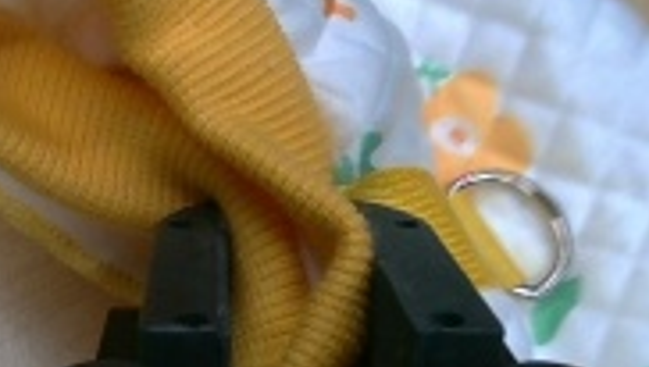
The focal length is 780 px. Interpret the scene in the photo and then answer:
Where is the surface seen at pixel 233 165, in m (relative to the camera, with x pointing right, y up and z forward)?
(-0.011, 0.002, 0.096)

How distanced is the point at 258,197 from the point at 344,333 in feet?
0.07

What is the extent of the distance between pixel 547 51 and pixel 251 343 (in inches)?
3.12

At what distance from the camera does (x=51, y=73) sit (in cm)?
9.2

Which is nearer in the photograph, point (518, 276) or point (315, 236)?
point (315, 236)

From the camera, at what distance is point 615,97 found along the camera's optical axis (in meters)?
0.14

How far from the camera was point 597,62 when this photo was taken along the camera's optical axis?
0.457 ft

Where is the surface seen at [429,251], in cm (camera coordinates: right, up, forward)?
(1.2, -0.8, 9.1)

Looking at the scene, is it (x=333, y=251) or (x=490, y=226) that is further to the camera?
(x=490, y=226)

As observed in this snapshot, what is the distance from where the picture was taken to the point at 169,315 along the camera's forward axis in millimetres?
75

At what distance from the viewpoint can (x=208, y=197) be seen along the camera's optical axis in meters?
0.10

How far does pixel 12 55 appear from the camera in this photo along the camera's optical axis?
3.54 inches

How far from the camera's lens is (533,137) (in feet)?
0.46

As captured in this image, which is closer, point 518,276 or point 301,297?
point 301,297

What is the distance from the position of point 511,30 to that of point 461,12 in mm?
10

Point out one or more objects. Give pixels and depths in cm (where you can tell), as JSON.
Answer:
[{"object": "garment", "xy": [600, 137], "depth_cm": 13.5}, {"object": "snap ring", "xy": [515, 226]}]

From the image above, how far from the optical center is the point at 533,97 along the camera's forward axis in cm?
14.1
